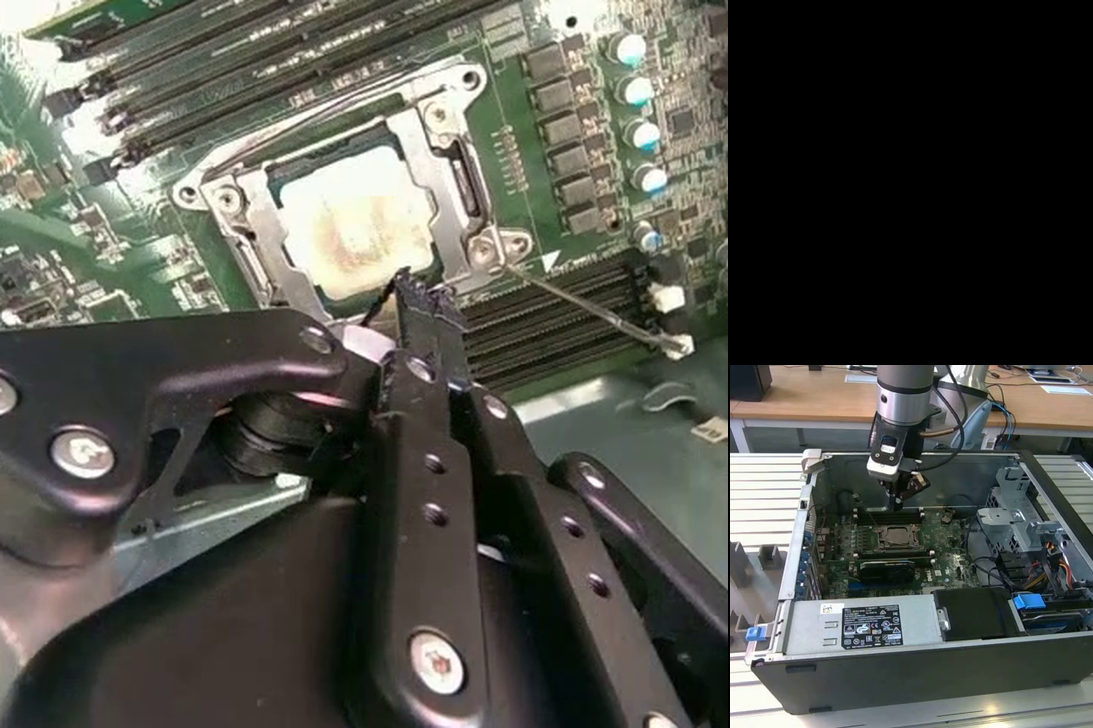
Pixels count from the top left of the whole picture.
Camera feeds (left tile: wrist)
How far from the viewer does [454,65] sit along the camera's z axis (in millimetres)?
202

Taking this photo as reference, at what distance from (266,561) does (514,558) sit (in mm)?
36

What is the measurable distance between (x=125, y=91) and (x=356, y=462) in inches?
5.95

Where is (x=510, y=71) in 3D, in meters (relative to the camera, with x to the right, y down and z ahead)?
(0.043, -0.086, 0.203)

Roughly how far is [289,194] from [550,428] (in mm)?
127

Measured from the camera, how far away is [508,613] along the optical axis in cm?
8.3

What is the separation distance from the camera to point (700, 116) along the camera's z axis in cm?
21.2

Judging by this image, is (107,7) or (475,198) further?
(475,198)

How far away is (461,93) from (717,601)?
0.518ft

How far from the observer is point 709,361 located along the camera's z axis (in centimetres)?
24.7

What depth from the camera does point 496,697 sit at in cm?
7.0

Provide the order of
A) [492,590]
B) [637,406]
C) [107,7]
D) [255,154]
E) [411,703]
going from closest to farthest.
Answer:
[411,703]
[492,590]
[107,7]
[255,154]
[637,406]

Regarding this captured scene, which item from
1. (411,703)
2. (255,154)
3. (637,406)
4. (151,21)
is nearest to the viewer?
(411,703)

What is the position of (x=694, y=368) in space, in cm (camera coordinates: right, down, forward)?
(11.9, 0.2, 24.8)

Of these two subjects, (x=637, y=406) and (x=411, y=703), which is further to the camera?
(x=637, y=406)

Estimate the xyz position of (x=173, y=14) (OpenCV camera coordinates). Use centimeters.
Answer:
(-5.2, -9.6, 18.9)

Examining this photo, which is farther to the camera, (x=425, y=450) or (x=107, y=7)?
(x=107, y=7)

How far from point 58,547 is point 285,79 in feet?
0.550

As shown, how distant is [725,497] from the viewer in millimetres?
203

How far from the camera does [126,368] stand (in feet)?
0.276

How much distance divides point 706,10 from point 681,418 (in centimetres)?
12.7

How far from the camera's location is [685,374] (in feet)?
0.813

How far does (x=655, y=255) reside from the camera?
0.763 feet
